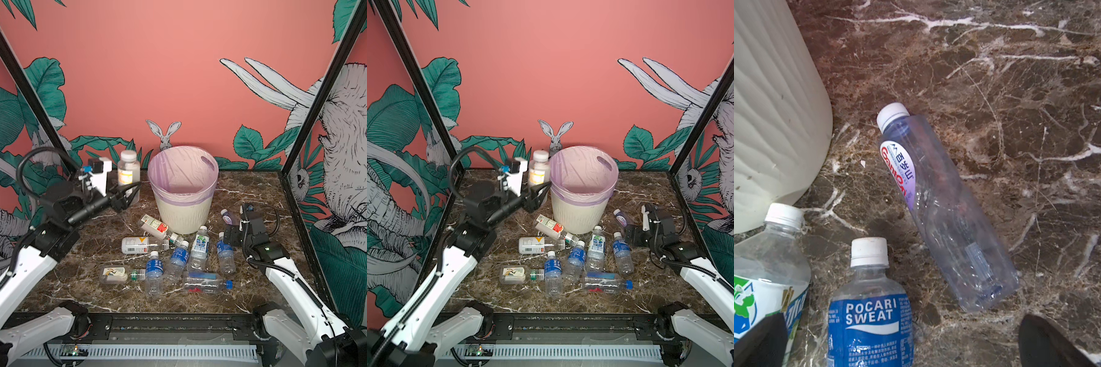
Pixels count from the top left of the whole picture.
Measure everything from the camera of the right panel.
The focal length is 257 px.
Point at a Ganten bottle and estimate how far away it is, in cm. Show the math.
Position in the image: (933, 205)
Edge pixels: (885, 105), (997, 302)
Span in the image = √((997 - 885)² + (302 - 105)²) = 227 px
Actual span ≈ 18.1 cm
Depth = focal length · actual span / span in the image = 257 · 18.1 / 227 = 20.5 cm
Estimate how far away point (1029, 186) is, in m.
0.251
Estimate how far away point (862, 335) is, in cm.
17.1
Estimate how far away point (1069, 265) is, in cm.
22.7
